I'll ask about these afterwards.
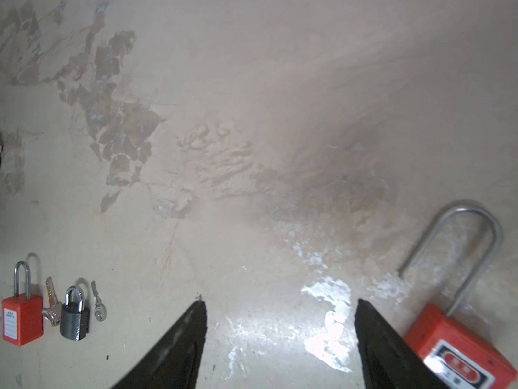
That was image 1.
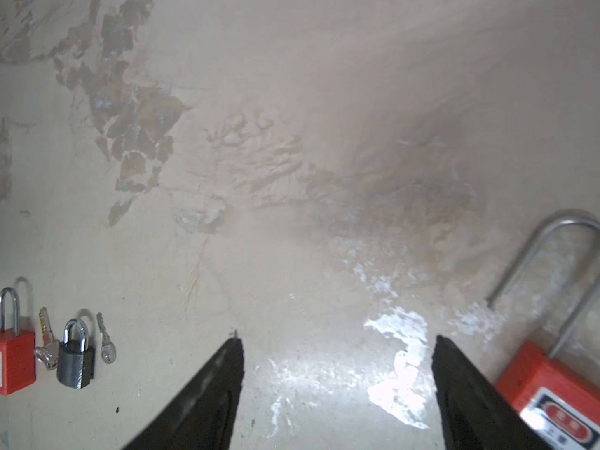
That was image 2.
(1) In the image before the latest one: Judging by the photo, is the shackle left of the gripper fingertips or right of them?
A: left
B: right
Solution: B
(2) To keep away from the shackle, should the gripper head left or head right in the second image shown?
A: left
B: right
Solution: A
